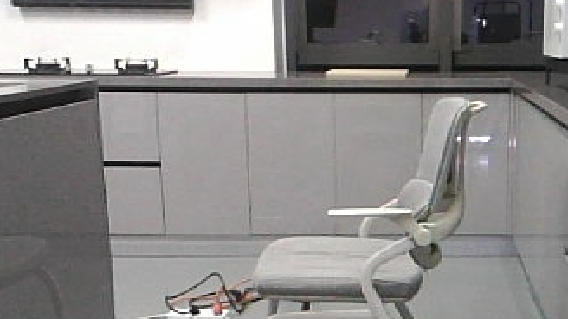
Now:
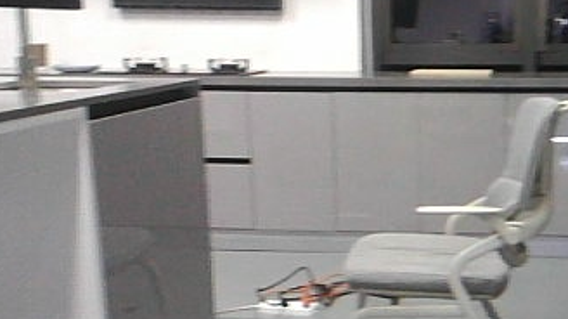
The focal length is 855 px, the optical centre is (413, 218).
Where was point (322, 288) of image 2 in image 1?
[235, 294]
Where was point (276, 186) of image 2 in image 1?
[188, 189]
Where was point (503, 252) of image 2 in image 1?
[414, 253]
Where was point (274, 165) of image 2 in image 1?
[184, 168]
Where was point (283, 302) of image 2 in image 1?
[193, 310]
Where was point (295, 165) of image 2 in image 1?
[208, 168]
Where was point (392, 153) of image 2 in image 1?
[308, 154]
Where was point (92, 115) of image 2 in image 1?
out of view
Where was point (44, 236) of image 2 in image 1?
out of view
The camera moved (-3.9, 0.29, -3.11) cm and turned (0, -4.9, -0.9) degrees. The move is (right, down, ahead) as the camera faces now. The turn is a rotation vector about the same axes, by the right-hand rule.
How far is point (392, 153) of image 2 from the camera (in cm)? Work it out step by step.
Match in image 1: (308, 154)
Lens distortion: small
Without the rotation = (308, 154) rotated by (0, 4.9, 0.9) degrees = (383, 153)
Parallax in x = 383 - 392 = -9 px, too small to triangulate
Estimated depth ~ 397.8 cm
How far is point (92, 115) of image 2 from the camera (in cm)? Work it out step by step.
Match in image 1: out of view, so can't triangulate
Estimated depth ~ 157.6 cm
